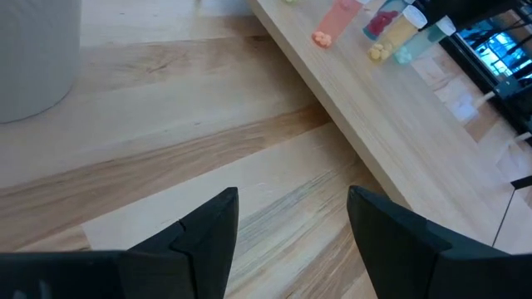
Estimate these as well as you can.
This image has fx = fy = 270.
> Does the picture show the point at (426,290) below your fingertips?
Yes.
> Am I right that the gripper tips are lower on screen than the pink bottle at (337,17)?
Yes.
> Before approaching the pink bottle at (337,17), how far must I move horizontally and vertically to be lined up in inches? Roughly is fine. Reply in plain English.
2 in to the right and 4 in up in the gripper frame.
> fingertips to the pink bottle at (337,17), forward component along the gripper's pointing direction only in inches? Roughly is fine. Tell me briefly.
8 in more.
